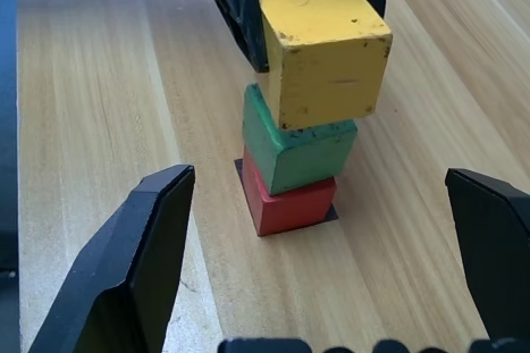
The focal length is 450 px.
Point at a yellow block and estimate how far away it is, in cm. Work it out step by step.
Position in the image: (326, 55)
Endpoints: (268, 60), (389, 49)
Apparent span = sqrt((389 - 268)**2 + (60 - 49)**2) = 121 px
Actual span ~ 4.3 cm
Distance = focal length * actual span / apparent span = 450 * 4.3 / 121 = 16.0 cm
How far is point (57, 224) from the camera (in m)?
0.242
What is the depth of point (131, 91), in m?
0.301
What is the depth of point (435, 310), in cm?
24.0
